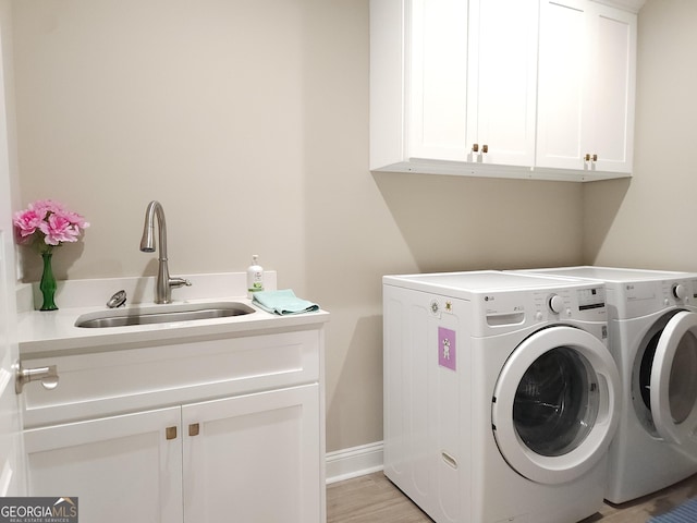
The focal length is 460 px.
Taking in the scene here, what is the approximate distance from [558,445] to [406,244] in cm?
111

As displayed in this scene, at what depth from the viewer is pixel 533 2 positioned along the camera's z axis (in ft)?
6.93

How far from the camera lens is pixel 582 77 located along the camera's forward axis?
229 cm

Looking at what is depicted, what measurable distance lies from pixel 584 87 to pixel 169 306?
2209mm

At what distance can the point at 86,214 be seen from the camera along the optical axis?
1.72 meters

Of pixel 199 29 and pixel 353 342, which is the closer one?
pixel 199 29

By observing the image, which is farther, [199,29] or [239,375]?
[199,29]

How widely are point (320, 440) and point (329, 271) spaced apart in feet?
2.65

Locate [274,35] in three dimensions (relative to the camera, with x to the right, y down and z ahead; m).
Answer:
(-0.32, -0.99, 2.00)

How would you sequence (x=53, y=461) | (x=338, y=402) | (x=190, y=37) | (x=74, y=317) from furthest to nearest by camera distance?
(x=338, y=402) > (x=190, y=37) > (x=74, y=317) > (x=53, y=461)

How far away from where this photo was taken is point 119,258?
177 centimetres

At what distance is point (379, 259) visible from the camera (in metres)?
2.28

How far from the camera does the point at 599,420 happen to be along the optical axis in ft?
5.85

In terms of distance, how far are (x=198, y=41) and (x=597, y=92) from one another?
1.96m

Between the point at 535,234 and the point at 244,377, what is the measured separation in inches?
78.0

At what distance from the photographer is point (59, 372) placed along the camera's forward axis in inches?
48.5

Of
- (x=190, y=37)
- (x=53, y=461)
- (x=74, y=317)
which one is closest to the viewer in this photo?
(x=53, y=461)

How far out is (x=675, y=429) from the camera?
1.96 meters

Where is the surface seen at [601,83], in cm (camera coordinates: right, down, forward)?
(131, -92, 237)

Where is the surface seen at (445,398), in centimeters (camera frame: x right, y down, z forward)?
(37, 52, 175)

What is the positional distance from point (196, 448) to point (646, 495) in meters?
1.95

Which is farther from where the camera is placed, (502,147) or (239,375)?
(502,147)

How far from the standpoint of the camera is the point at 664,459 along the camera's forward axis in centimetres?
204
